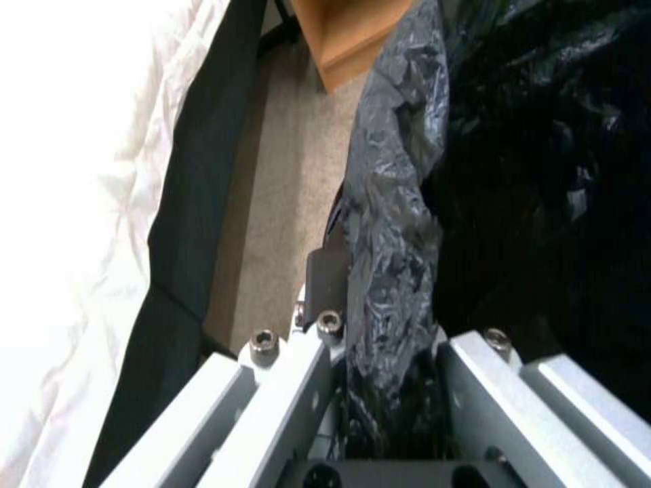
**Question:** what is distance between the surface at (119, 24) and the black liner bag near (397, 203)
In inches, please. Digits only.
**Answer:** 14.9

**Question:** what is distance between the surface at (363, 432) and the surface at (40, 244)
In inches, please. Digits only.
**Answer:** 9.9

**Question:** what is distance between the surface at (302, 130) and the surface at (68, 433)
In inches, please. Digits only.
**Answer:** 30.4

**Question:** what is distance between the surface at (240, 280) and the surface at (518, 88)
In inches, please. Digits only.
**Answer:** 26.8

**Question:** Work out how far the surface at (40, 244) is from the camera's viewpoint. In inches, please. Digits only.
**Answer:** 8.9

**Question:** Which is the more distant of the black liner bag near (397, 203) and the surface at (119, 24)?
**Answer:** surface at (119, 24)

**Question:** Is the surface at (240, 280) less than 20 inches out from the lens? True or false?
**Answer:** False

